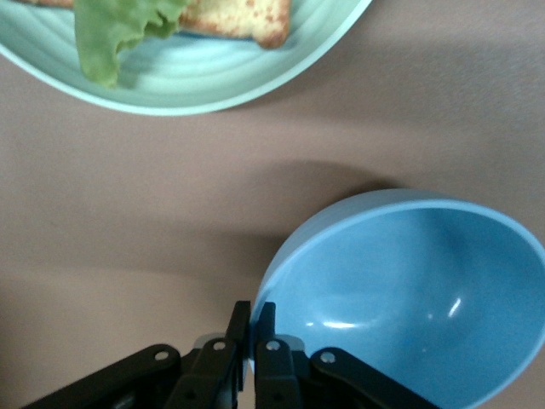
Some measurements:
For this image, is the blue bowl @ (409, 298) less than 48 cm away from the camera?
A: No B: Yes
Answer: B
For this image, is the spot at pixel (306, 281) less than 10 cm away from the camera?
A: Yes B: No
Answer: B
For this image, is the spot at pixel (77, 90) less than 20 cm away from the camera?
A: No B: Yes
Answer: B
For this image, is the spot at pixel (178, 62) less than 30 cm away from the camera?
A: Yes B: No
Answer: A
